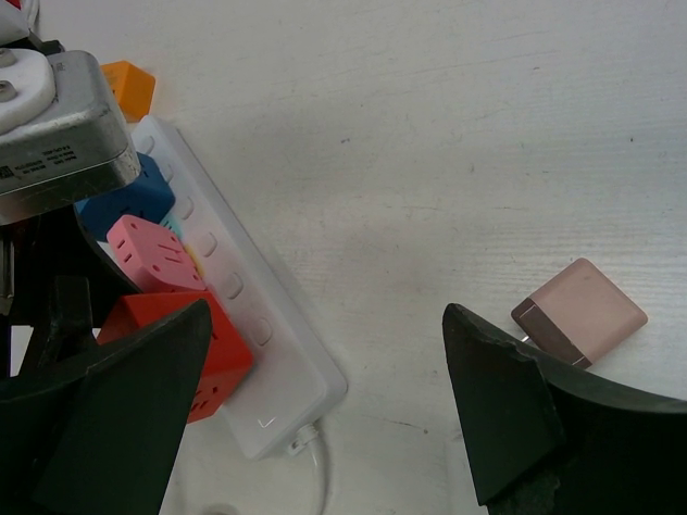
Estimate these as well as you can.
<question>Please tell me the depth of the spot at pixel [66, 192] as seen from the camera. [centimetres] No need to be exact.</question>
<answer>~12 centimetres</answer>
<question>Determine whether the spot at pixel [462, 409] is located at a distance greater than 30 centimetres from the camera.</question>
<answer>no</answer>
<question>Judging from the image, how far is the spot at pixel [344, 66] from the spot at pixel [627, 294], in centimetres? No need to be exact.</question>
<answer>~24 centimetres</answer>
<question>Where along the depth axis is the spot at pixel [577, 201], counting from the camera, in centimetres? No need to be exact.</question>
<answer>~23 centimetres</answer>
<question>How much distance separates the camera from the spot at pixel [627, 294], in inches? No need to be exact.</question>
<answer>~8 inches</answer>
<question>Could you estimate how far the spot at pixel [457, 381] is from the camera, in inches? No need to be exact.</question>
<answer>~5 inches</answer>
